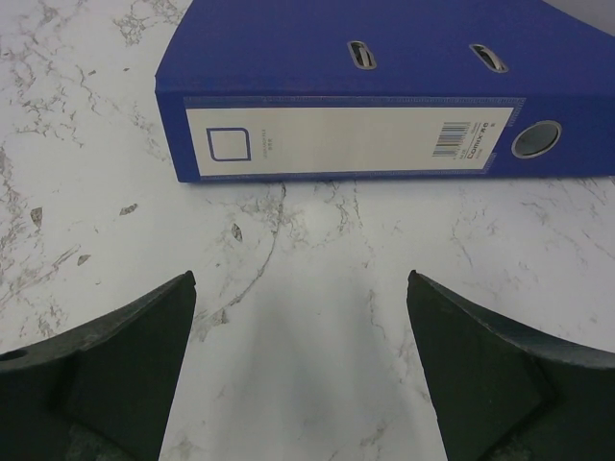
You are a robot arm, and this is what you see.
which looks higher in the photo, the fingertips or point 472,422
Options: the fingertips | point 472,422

the fingertips

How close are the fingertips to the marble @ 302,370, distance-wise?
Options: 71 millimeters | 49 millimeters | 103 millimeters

71 millimeters

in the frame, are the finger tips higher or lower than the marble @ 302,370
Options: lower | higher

higher

